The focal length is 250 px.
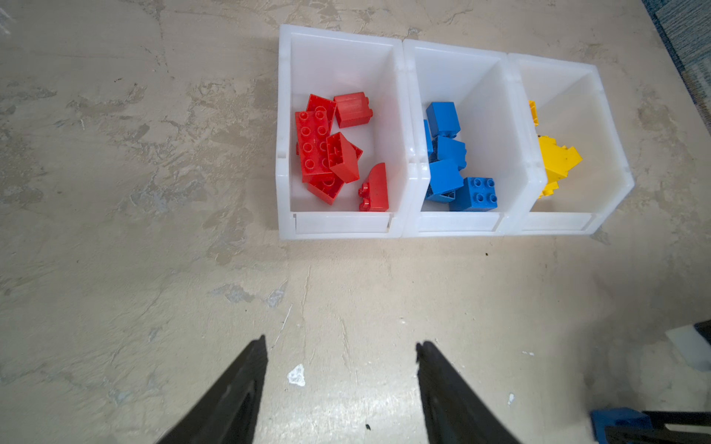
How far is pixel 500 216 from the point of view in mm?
258

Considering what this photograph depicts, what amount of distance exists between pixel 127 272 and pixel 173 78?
0.201m

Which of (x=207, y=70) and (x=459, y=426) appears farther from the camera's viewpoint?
(x=207, y=70)

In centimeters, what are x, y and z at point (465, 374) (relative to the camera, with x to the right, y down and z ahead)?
(12.7, 15.5, 25.9)

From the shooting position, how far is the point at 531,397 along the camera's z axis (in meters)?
0.264

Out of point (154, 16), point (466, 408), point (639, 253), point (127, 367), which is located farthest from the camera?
point (639, 253)

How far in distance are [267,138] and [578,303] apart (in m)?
0.414

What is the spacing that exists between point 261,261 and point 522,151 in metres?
0.278

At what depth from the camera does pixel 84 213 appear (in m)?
0.234

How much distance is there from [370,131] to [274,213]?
149mm

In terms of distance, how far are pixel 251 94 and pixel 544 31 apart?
484mm

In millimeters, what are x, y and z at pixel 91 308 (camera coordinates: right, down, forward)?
(-221, 76, 218)

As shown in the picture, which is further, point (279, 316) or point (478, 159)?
point (478, 159)

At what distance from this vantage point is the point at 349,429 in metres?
0.229

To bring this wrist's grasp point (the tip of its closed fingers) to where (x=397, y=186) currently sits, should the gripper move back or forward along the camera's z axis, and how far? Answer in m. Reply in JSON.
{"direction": "forward", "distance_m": 0.141}

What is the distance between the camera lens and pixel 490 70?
27.9 centimetres

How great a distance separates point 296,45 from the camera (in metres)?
0.242

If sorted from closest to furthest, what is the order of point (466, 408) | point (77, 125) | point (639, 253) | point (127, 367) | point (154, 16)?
point (466, 408) → point (127, 367) → point (77, 125) → point (154, 16) → point (639, 253)

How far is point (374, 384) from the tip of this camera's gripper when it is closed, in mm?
182

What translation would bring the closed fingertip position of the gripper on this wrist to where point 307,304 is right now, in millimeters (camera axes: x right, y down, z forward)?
(-35, 32, 155)

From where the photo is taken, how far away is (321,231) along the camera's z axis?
23.5cm

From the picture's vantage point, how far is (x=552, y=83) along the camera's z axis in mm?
297

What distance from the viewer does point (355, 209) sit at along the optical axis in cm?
27.9

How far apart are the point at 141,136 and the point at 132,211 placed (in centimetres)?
7.7

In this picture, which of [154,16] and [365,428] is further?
[154,16]

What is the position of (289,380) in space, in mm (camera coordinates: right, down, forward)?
(-50, 143, 230)

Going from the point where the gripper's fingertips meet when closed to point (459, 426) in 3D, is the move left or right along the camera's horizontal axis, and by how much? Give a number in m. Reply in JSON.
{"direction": "right", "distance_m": 0.030}
